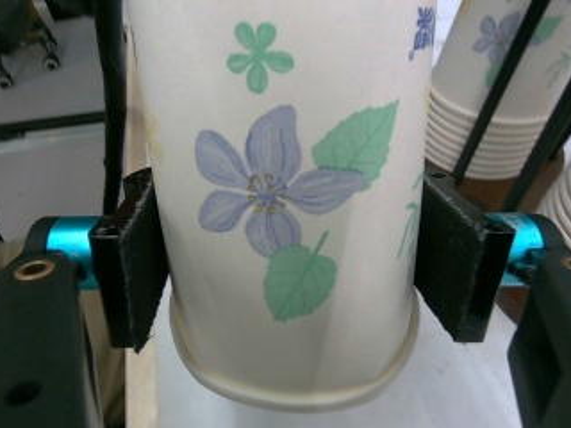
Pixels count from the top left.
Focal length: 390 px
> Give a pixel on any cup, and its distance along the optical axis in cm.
(x=286, y=179), 7.0 centimeters
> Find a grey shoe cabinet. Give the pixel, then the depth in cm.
I can't find the grey shoe cabinet in this picture.
